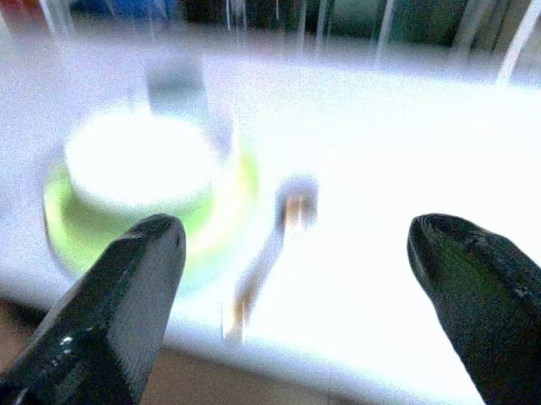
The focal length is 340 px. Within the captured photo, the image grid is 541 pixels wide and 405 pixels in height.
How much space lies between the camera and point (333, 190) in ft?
1.28

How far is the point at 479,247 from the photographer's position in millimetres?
73

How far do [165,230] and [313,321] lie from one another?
0.685 feet

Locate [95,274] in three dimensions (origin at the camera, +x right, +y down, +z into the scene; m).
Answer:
(-0.034, 0.015, 0.066)

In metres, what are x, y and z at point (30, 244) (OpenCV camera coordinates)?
(-0.227, 0.042, 0.320)

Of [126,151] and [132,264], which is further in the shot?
[126,151]

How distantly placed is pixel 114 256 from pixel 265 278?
0.765ft

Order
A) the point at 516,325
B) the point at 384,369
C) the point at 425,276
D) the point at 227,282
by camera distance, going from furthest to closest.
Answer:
the point at 227,282 → the point at 384,369 → the point at 425,276 → the point at 516,325

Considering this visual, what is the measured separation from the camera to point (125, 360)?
64 mm

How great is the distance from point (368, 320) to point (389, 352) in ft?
0.09

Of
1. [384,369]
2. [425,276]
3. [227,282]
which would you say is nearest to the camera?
[425,276]

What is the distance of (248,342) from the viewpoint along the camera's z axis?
254mm

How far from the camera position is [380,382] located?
0.757 feet

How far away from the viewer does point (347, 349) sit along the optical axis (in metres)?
0.25

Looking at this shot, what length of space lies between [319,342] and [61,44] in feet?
3.48

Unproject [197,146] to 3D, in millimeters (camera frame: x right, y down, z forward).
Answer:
(-72, -52, 334)

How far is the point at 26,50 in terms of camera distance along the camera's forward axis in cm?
90.1

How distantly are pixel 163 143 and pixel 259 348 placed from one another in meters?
0.21

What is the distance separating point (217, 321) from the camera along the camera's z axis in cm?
26.5

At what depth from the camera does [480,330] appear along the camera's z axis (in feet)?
0.24

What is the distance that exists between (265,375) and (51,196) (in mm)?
288

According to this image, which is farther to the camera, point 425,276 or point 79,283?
point 425,276

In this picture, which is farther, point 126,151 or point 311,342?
point 126,151
